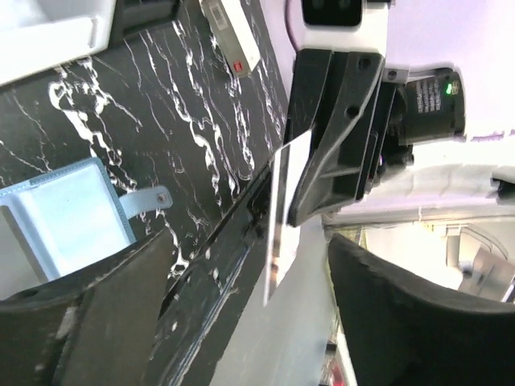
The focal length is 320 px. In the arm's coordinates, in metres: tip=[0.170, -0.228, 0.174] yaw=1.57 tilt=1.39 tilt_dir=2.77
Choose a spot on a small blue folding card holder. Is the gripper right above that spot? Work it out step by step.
Small blue folding card holder: pixel (61, 222)
Spot straight below the gripper: (50, 249)
Gap right in the image ≈ 0.004 m
Gap up in the image ≈ 0.020 m
Image right, in the arm's axes = (cos(yaw), sin(yaw)) = (cos(1.57), sin(1.57)) = (0.001, 1.000)
Image up, in the arm's axes = (-sin(yaw), cos(yaw)) = (-1.000, 0.001)
Move = gap right * image right + gap up * image up = 0.004 * (0.001, 1.000) + 0.020 * (-1.000, 0.001) = (-0.020, 0.004) m
Goal = tip + move = (0.170, -0.228) + (-0.020, 0.004) = (0.150, -0.224) m
Distance to move = sqrt((-0.020)^2 + 0.004^2) = 0.02040 m
Lined up (within 0.02 m)? 0.02040 >= 0.02, so no
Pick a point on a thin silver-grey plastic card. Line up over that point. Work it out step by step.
Thin silver-grey plastic card: pixel (278, 232)
Spot straight below the gripper: (50, 249)
Gap right in the image ≈ 0.016 m
Gap up in the image ≈ 0.003 m
Image right, in the arm's axes = (cos(yaw), sin(yaw)) = (cos(1.57), sin(1.57)) = (0.001, 1.000)
Image up, in the arm's axes = (-sin(yaw), cos(yaw)) = (-1.000, 0.001)
Move = gap right * image right + gap up * image up = 0.016 * (0.001, 1.000) + 0.003 * (-1.000, 0.001) = (-0.003, 0.016) m
Goal = tip + move = (0.170, -0.228) + (-0.003, 0.016) = (0.167, -0.212) m
Distance to move = sqrt((-0.003)^2 + 0.016^2) = 0.016 m
Lined up already (within 0.02 m)? 0.016 < 0.02, so yes
